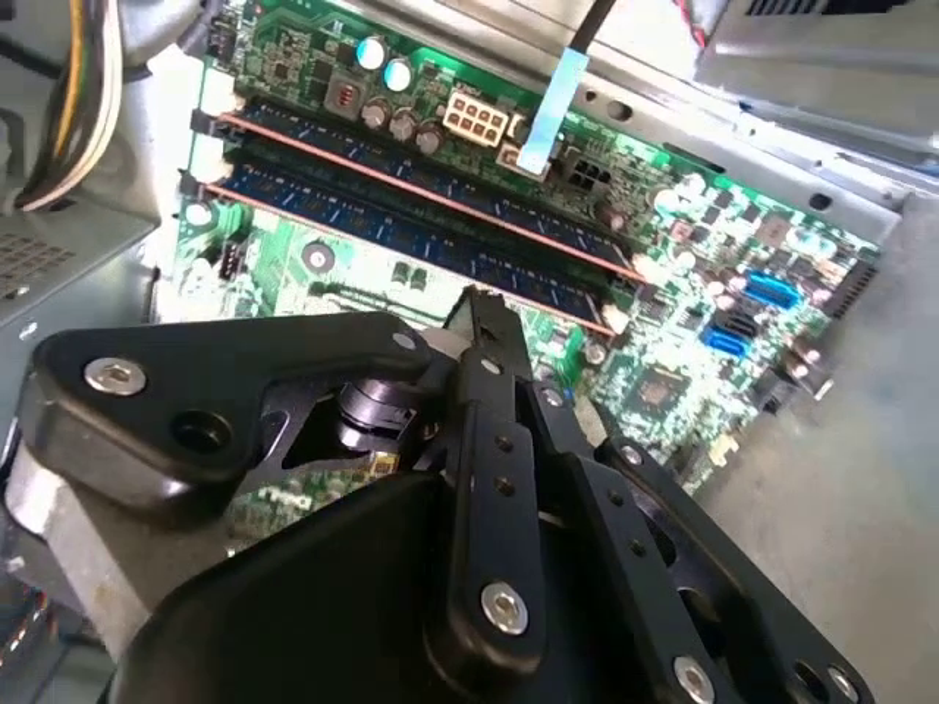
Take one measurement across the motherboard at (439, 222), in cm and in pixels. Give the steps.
Actual size ~ 24.1 cm
Endpoints: (194, 141), (819, 348)
Size in pixels = sqrt((819 - 194)**2 + (348 - 141)**2) = 658 px
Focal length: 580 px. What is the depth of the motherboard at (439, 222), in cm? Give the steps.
Distance = focal length * actual size / size in pixels = 580 * 24.1 / 658 = 21.2 cm
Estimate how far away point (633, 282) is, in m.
0.200
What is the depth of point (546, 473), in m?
0.103
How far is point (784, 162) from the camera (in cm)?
21.0
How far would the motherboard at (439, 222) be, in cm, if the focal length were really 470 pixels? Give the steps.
Distance = focal length * actual size / size in pixels = 470 * 24.1 / 658 = 17.2 cm
